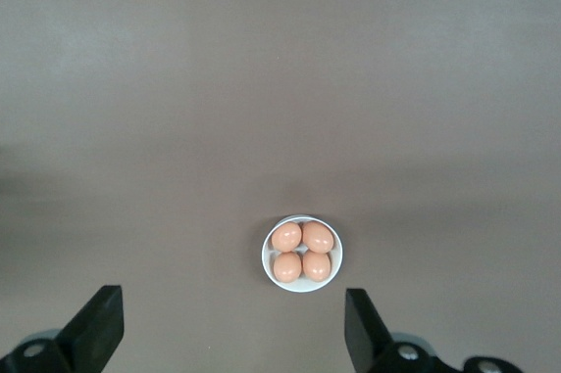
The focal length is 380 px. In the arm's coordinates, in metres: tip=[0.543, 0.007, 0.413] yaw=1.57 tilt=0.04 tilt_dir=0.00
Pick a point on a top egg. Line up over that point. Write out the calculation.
Top egg: pixel (286, 235)
Spot straight below the gripper: (252, 154)
Gap right in the image: about 0.048 m
Gap up in the image: about -0.112 m
Image right, in the arm's axes = (cos(yaw), sin(yaw)) = (cos(1.57), sin(1.57)) = (0.001, 1.000)
Image up, in the arm's axes = (-sin(yaw), cos(yaw)) = (-1.000, 0.001)
Move = gap right * image right + gap up * image up = 0.048 * (0.001, 1.000) + (-0.112) * (-1.000, 0.001) = (0.112, 0.048) m
New position = tip + move = (0.543, 0.007) + (0.112, 0.048) = (0.655, 0.055) m
Distance to move = sqrt(0.112^2 + 0.048^2) = 0.122 m
Lined up before the move (within 0.02 m)? 0.122 >= 0.02, so no
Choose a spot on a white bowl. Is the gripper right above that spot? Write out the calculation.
White bowl: pixel (302, 284)
Spot straight below the gripper: (252, 154)
Gap right in the image: about 0.071 m
Gap up in the image: about -0.191 m
Image right, in the arm's axes = (cos(yaw), sin(yaw)) = (cos(1.57), sin(1.57)) = (0.001, 1.000)
Image up, in the arm's axes = (-sin(yaw), cos(yaw)) = (-1.000, 0.001)
Move = gap right * image right + gap up * image up = 0.071 * (0.001, 1.000) + (-0.191) * (-1.000, 0.001) = (0.191, 0.071) m
New position = tip + move = (0.543, 0.007) + (0.191, 0.071) = (0.734, 0.078) m
Distance to move = sqrt(0.191^2 + 0.071^2) = 0.204 m
Lined up (within 0.02 m)? 0.204 >= 0.02, so no
